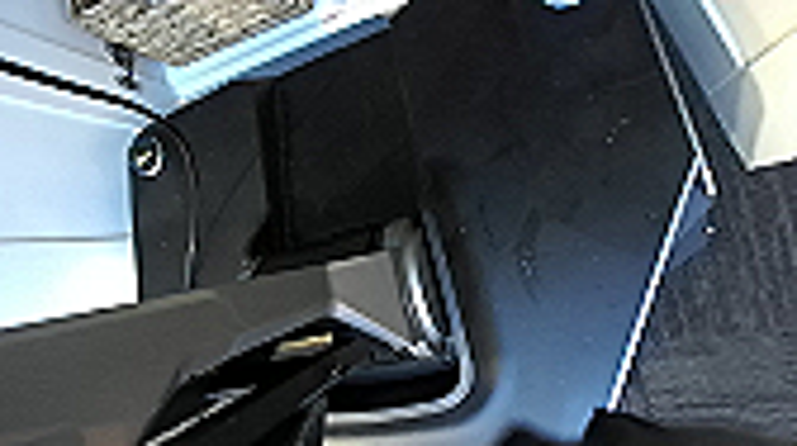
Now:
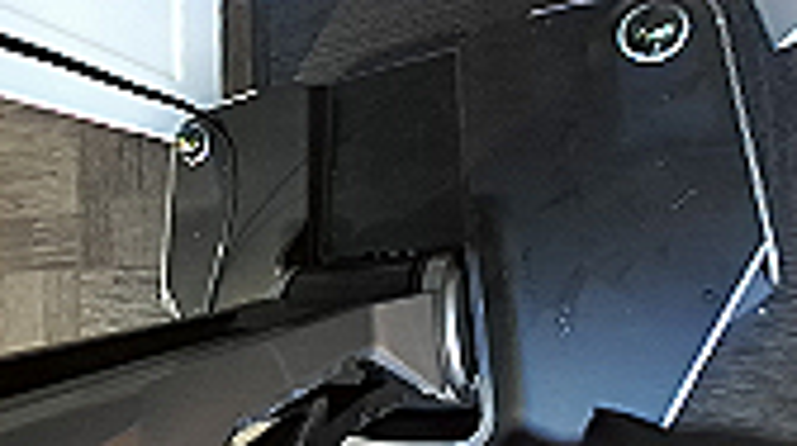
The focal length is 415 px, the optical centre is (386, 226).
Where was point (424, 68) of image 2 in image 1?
[363, 48]
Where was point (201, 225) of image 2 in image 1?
[166, 234]
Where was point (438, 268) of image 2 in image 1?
[396, 231]
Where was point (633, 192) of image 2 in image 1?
[570, 131]
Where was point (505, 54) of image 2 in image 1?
[435, 20]
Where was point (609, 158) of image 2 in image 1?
[544, 104]
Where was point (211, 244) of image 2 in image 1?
[178, 251]
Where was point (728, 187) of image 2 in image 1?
[655, 112]
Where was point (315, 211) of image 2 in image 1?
[277, 202]
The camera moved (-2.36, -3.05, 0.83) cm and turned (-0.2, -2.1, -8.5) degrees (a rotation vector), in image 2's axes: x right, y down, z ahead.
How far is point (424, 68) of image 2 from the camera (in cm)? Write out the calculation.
Match in image 1: (363, 48)
Lens distortion: small
Without the rotation = (363, 48) rotated by (0.2, 2.1, 8.5) degrees = (405, 46)
Shift in y = 46 - 68 = -22 px
Pixels from centre = 46 - 226 = -180 px
Depth = (focal length * move down - pixels from centre * move ahead) / shift = (415 * (-3.05) - (-180) * 0.83) / (-22) = (-1265.75 - (-149.4)) / (-22) = -1116.35 / (-22) = 50.7 cm
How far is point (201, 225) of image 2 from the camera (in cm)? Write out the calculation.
Match in image 1: (166, 234)
Lens distortion: small
Without the rotation = (166, 234) rotated by (0.2, 2.1, 8.5) degrees = (186, 202)
Shift in y = 202 - 225 = -23 px
Pixels from centre = 202 - 226 = -24 px
Depth = (focal length * move down - pixels from centre * move ahead) / shift = (415 * (-3.05) - (-24) * 0.83) / (-23) = (-1265.75 - (-19.92)) / (-23) = -1245.83 / (-23) = 54.2 cm
